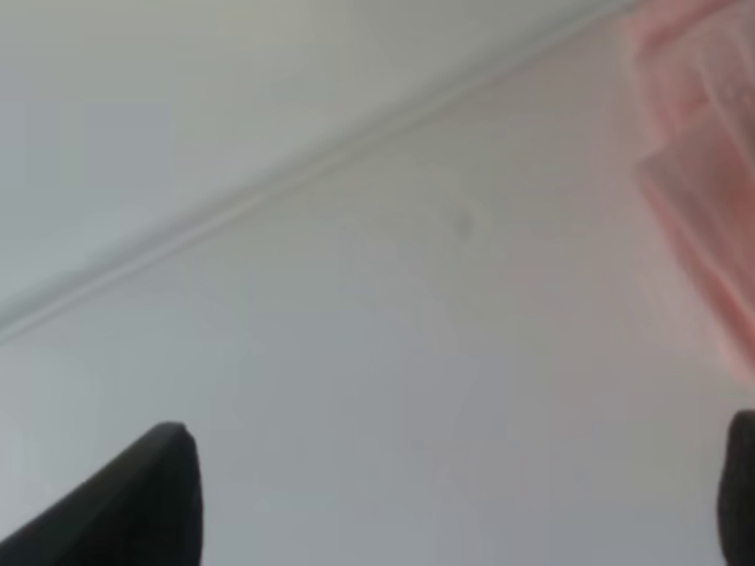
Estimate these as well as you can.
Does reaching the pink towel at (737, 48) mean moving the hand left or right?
Right.
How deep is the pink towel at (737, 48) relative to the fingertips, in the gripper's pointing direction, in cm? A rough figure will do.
12 centimetres.
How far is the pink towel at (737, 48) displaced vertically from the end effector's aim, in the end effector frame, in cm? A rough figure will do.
Up 4 centimetres.
